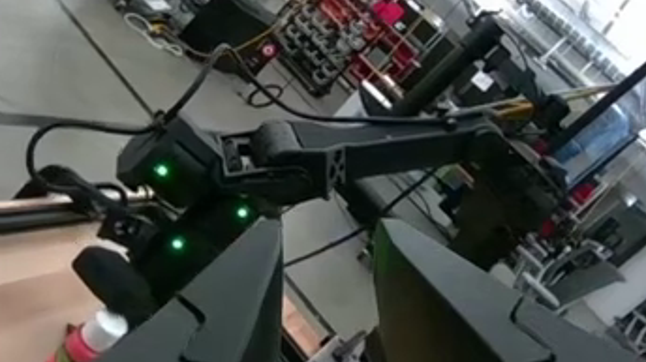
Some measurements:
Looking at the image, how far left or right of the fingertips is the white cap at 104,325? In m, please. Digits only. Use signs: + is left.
+0.139
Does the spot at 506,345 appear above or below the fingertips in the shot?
below
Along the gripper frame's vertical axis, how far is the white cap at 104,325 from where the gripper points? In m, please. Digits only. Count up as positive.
-0.228
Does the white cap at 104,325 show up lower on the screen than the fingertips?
yes
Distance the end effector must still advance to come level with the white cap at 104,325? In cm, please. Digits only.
27.7
